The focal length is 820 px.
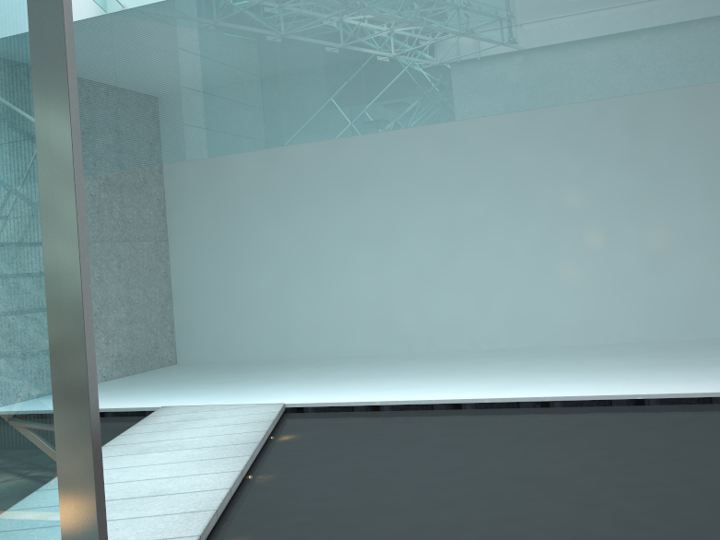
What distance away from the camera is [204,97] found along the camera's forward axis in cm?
525

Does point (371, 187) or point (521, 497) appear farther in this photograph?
point (371, 187)

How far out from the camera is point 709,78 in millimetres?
4054

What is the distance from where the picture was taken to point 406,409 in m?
4.78

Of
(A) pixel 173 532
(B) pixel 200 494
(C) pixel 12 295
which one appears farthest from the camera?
(B) pixel 200 494

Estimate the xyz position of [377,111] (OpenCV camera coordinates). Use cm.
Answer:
(10, -94, 478)

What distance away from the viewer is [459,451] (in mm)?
3651

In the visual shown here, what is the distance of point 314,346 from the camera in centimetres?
757

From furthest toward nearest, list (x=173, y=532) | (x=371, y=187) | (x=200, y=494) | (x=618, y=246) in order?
(x=371, y=187)
(x=618, y=246)
(x=200, y=494)
(x=173, y=532)

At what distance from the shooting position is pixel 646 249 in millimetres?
6378

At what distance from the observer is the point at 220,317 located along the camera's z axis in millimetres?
7955

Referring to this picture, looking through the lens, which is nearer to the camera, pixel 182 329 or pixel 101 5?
pixel 101 5

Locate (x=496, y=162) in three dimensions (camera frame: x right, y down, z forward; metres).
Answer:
(1.15, -0.91, 6.83)

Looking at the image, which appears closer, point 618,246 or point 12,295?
point 12,295

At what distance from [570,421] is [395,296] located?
130 inches

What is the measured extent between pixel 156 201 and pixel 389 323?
104 inches

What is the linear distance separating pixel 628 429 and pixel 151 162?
342 centimetres

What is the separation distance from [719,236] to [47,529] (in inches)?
220

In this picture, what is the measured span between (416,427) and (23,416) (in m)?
2.70

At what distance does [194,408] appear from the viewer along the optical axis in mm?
5226

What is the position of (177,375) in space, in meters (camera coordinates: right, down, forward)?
(-1.56, 0.90, 7.17)

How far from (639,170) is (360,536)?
182 inches

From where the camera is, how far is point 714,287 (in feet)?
20.3
